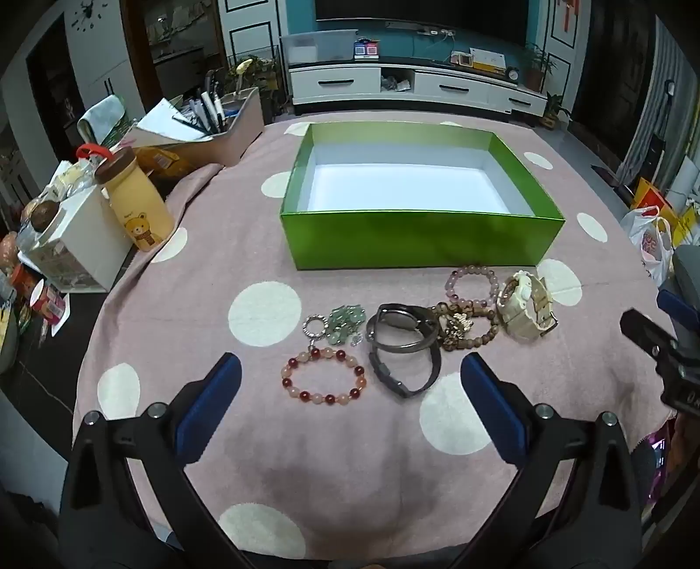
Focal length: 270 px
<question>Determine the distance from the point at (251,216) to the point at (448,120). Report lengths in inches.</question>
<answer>Approx. 19.3 in</answer>
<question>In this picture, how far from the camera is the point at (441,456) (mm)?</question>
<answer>Approx. 160 mm</answer>
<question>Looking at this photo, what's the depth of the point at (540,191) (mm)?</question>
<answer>Approx. 236 mm</answer>
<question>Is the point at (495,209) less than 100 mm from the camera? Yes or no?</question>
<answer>No</answer>
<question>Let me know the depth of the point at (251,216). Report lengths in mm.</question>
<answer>Approx. 324 mm</answer>
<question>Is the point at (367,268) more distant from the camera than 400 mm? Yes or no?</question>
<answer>No</answer>
